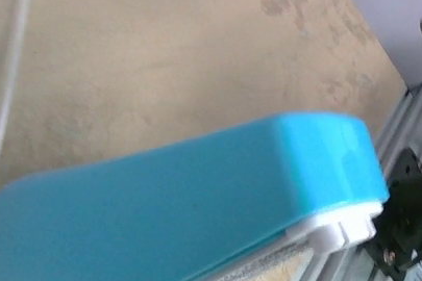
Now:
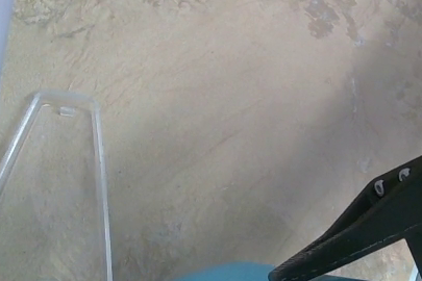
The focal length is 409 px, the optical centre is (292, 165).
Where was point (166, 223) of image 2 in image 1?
[76, 119]
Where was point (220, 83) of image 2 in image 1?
[165, 14]
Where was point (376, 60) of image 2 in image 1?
[315, 54]
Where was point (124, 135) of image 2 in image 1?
[51, 21]
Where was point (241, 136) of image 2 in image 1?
[175, 68]
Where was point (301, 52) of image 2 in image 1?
[250, 20]
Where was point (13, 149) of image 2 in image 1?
out of view
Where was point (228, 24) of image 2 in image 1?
out of view
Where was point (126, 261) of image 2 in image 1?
[20, 141]
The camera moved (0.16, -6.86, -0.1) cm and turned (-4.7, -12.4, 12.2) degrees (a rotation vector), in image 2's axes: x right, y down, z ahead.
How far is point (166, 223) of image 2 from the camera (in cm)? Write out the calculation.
Same point in image 1: (76, 119)
Lens distortion: small
With the camera's turn undone = (76, 119) rotated by (4.7, 12.4, -12.2) degrees = (170, 125)
Disparity in y = 125 - 223 = -98 px
Pixels from centre = 125 - 165 = -40 px
Depth = (focal length * move down - pixels from centre * move ahead) / disparity = (409 * (-6.86) - (-40) * (-0.1)) / (-98) = (-2805.74 - 4) / (-98) = -2809.74 / (-98) = 28.7 cm
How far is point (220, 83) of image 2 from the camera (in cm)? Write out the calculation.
Same point in image 1: (165, 14)
Lens distortion: small
With the camera's turn undone = (165, 14) rotated by (4.7, 12.4, -12.2) degrees = (223, 4)
Disparity in y = 4 - 83 = -79 px
Pixels from centre = 4 - 165 = -161 px
Depth = (focal length * move down - pixels from centre * move ahead) / disparity = (409 * (-6.86) - (-161) * (-0.1)) / (-79) = (-2805.74 - 16.1) / (-79) = -2821.84 / (-79) = 35.7 cm
